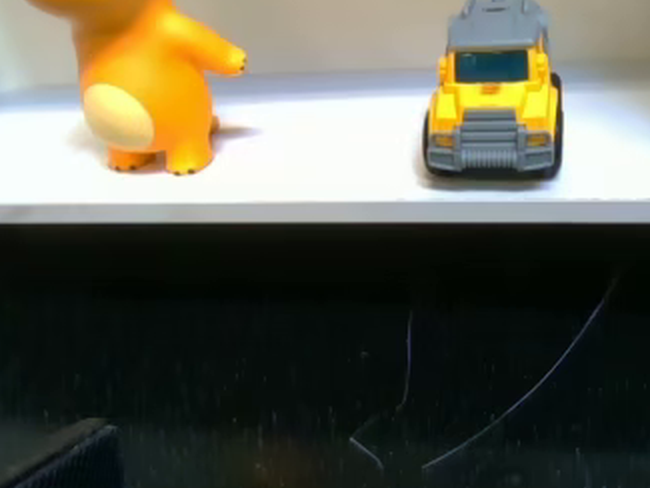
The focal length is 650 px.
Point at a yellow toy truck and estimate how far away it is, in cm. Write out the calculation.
Location: (495, 119)
Edge pixels: (440, 83), (560, 85)
Size in pixels = √((560 - 440)² + (85 - 83)²) = 120 px
True size ≈ 5.4 cm
Depth = focal length × true size / size in pixels = 650 × 5.4 / 120 = 29.3 cm
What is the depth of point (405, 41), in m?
0.458
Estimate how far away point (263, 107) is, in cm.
43.2
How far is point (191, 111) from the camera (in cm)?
33.9
